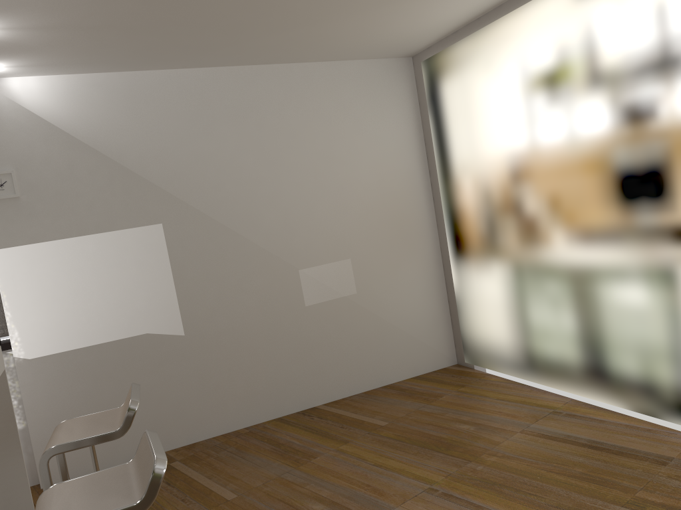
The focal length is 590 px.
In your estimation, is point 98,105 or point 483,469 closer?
point 483,469

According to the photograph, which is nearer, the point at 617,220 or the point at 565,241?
the point at 617,220

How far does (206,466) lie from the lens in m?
3.92

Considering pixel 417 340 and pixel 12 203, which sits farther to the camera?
pixel 417 340

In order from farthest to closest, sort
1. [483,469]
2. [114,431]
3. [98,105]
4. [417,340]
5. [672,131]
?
1. [417,340]
2. [98,105]
3. [483,469]
4. [672,131]
5. [114,431]

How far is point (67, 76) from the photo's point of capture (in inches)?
159

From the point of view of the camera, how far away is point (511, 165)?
4190 mm

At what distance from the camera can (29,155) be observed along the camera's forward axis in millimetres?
3951

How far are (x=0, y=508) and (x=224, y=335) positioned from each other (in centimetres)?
175

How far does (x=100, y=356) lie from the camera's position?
13.6ft

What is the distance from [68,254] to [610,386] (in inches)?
145

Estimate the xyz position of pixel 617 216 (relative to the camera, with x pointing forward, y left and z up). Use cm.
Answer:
(345, -162, 22)

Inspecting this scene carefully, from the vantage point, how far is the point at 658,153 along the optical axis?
314cm

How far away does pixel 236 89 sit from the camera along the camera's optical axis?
4508mm

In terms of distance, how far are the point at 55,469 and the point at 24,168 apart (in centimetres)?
205

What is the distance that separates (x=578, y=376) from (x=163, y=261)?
3.01m

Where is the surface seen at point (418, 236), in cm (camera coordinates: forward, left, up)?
(516, -68, 17)

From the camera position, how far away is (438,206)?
517cm

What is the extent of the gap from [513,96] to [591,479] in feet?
8.11

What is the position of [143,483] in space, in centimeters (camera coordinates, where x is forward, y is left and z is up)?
(192, 64, -74)

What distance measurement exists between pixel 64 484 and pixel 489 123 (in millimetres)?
3532

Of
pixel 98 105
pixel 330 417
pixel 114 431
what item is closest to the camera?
pixel 114 431

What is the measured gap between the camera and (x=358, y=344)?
493 centimetres
